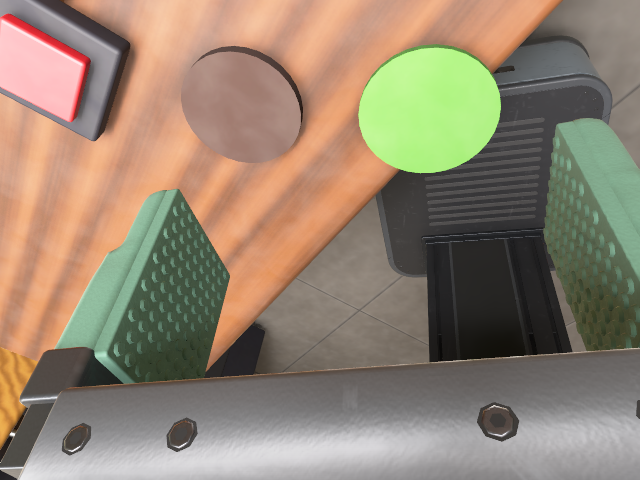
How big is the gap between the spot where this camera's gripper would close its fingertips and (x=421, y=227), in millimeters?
1008

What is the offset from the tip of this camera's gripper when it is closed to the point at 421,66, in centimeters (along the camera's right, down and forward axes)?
(5.9, -11.4, 19.8)

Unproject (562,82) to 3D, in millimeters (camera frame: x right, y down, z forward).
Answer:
(429, -279, 832)

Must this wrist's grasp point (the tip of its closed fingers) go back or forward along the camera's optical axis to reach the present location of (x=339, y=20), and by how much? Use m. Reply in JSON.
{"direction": "forward", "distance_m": 0.190}

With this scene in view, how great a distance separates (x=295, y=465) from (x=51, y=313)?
68.9 cm

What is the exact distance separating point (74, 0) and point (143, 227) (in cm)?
30.6

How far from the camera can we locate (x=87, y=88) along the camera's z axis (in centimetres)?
36.3

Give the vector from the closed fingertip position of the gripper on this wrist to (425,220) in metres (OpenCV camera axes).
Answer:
(0.234, -0.038, 0.965)

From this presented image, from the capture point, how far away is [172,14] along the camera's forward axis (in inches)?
13.14

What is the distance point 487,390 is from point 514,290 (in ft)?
3.232

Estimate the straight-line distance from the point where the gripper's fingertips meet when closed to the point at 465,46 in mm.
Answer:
243

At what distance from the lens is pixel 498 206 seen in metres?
1.038

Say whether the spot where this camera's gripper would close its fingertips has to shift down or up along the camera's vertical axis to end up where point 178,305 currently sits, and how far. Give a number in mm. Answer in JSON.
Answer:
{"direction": "down", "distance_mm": 24}

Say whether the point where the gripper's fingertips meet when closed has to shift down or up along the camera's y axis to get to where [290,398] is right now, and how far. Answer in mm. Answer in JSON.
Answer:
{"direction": "down", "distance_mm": 30}

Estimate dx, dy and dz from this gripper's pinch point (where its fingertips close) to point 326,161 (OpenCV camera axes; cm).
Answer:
(-0.7, -6.0, 27.2)

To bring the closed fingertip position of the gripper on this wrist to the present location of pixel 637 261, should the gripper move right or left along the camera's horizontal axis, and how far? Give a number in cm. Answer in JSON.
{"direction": "right", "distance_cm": 4.0}

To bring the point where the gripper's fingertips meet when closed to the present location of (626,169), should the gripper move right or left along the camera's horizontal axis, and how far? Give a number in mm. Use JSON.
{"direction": "right", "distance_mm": 47}

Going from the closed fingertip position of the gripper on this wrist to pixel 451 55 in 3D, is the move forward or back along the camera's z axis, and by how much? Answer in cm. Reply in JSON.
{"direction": "forward", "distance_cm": 19.0}

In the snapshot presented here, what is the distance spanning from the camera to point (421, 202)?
1.061 meters

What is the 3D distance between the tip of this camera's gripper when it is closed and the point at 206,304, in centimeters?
5.2
